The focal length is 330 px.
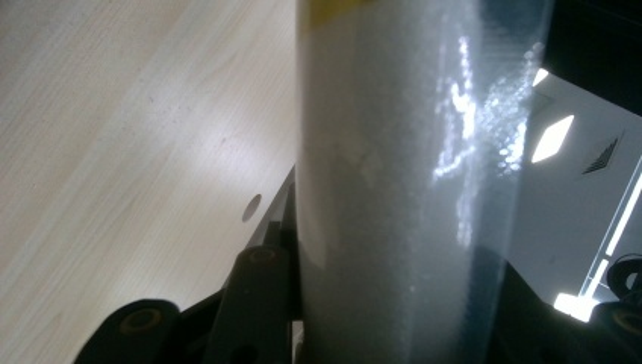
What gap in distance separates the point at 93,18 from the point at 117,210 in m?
0.107

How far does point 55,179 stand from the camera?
0.522ft

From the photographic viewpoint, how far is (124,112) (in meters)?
0.176

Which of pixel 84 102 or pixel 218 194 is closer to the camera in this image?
pixel 84 102

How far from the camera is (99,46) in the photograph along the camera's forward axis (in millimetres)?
152

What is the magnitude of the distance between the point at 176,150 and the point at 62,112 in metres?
0.076

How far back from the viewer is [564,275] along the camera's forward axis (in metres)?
0.904

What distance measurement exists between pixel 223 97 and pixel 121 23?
8.9 centimetres

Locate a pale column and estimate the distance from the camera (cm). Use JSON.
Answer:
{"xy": [402, 182], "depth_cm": 5.6}

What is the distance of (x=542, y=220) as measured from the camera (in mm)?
1010

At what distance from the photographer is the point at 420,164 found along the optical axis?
5.6cm

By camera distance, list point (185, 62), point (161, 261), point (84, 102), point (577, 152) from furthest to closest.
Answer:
point (577, 152) → point (161, 261) → point (185, 62) → point (84, 102)

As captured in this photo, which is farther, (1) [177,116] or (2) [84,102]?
(1) [177,116]

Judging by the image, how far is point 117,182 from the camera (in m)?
0.190

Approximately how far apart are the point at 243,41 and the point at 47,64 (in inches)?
4.86

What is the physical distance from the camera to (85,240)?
18.9 cm

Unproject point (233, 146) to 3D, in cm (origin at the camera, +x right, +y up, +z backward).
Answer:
(-7.5, 3.1, -28.5)

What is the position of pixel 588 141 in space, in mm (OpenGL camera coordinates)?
(813, 121, -991)
